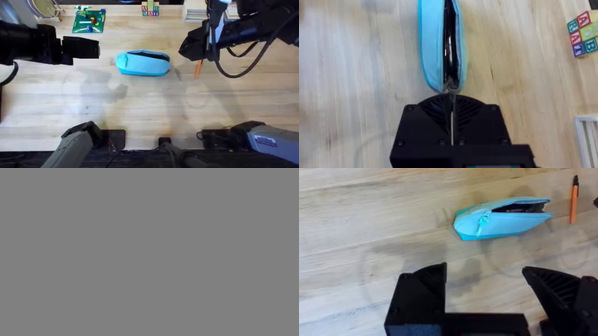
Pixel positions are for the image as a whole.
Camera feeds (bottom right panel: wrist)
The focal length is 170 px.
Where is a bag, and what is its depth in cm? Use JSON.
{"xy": [502, 218], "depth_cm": 35.8}
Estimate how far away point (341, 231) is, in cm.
38.2
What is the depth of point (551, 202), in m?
0.49
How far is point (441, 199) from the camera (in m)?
0.43
